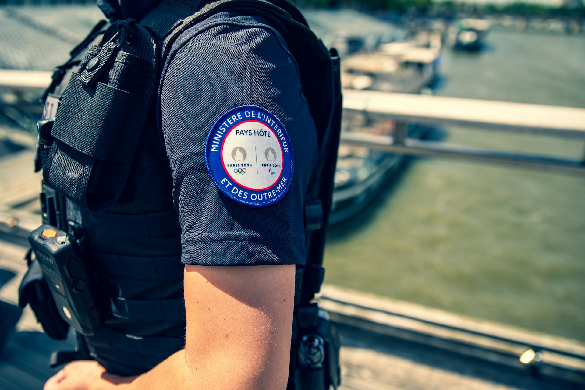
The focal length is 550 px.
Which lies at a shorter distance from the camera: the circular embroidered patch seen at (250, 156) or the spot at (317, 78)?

The circular embroidered patch seen at (250, 156).

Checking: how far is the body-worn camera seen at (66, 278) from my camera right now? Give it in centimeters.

About 56.4 centimeters.

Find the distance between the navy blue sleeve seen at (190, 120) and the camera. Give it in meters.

About 0.437 meters.

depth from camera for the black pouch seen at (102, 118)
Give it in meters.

About 0.476 meters.

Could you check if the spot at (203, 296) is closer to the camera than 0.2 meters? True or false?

False.

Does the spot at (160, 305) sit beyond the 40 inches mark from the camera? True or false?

False.

